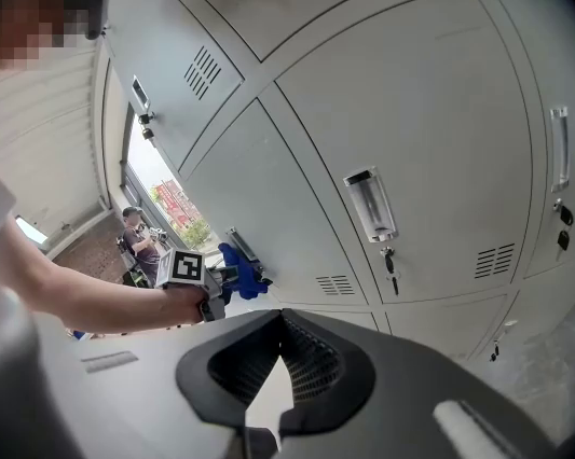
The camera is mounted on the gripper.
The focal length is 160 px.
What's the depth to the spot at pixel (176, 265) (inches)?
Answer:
9.8 inches
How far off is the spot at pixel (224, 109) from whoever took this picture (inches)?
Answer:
7.8 inches
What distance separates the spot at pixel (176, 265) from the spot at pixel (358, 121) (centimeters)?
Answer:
34.1 centimeters
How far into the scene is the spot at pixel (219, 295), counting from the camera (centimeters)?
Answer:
31.9 centimeters
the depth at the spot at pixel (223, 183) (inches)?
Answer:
11.2 inches
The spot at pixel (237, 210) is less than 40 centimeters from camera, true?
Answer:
yep
